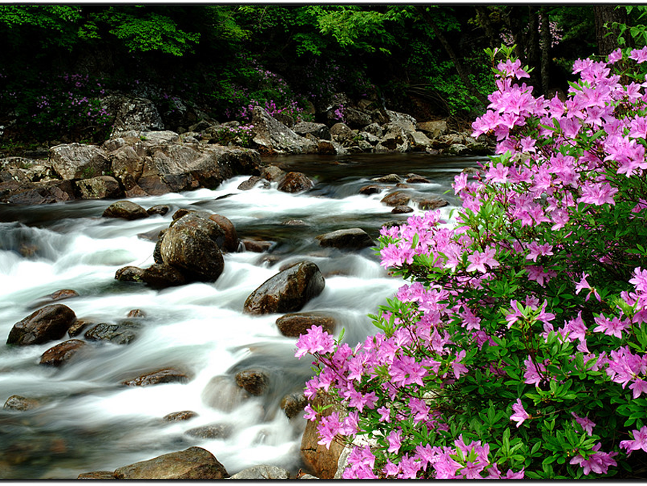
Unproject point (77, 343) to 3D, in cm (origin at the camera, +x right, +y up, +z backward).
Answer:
(-197, -80, -412)

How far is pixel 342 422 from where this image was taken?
5.84 feet

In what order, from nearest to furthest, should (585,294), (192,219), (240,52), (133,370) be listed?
(585,294)
(133,370)
(192,219)
(240,52)

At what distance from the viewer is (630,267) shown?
5.38 feet

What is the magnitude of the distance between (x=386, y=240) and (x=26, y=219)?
7094 millimetres

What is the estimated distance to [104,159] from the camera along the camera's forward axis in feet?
33.0

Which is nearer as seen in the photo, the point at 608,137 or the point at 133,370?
the point at 608,137

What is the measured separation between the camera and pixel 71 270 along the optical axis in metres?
5.95

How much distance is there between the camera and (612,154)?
1418mm

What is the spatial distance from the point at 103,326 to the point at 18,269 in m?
2.23

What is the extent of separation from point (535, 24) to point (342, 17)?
3664mm

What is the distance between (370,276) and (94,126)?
1167 cm

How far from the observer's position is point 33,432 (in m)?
3.09

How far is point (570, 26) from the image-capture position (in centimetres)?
1054

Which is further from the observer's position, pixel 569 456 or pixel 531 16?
pixel 531 16

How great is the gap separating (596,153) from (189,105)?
16322 millimetres

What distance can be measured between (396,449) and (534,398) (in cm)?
46

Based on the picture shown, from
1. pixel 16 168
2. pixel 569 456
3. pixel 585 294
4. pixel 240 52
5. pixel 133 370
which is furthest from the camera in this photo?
pixel 240 52

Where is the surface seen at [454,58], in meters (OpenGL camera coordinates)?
(1.75, 2.47, -6.88)

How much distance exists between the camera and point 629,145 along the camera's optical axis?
1.37 meters

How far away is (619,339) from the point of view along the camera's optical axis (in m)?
1.40

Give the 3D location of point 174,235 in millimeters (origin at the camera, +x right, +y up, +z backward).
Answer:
(-1586, 76, -5452)

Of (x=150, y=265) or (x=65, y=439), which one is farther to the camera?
(x=150, y=265)
